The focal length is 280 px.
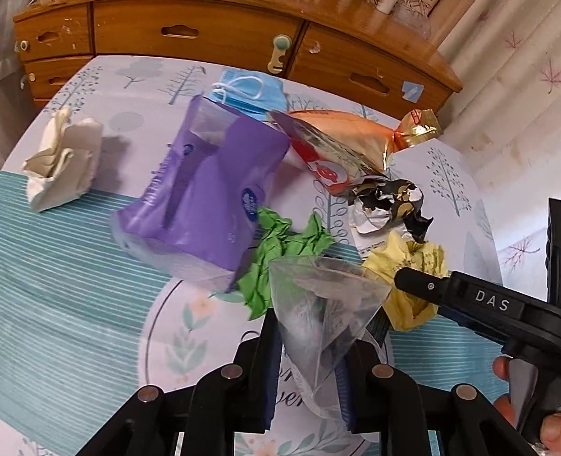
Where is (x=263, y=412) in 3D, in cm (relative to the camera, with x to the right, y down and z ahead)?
(-0.6, 5.2, 6.6)

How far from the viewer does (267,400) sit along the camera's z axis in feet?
0.233

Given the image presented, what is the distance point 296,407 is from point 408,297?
0.387 feet

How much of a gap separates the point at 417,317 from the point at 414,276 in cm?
3.5

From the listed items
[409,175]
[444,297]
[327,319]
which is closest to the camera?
[327,319]

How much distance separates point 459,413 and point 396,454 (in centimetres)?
2.5

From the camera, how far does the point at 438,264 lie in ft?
0.648

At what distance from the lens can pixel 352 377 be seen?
7.6cm

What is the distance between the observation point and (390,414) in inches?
2.23

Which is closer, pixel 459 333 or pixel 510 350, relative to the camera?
pixel 510 350

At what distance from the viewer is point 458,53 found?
1.693 ft

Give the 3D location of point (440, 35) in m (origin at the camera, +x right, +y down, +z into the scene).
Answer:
(0.471, -0.610, 0.592)

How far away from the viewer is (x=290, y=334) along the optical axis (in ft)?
0.313

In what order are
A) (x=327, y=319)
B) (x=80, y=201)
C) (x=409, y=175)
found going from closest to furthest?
(x=327, y=319), (x=80, y=201), (x=409, y=175)

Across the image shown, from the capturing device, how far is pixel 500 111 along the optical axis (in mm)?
371

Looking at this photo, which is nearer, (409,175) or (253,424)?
(253,424)

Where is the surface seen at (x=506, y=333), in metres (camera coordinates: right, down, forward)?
(0.116, 0.052, 0.099)

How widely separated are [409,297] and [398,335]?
0.199ft

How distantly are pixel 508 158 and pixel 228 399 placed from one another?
0.527 m

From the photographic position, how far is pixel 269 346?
0.093 meters

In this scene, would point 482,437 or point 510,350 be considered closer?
point 482,437

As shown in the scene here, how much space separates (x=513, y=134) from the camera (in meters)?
0.338

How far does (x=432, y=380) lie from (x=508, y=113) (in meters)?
0.481
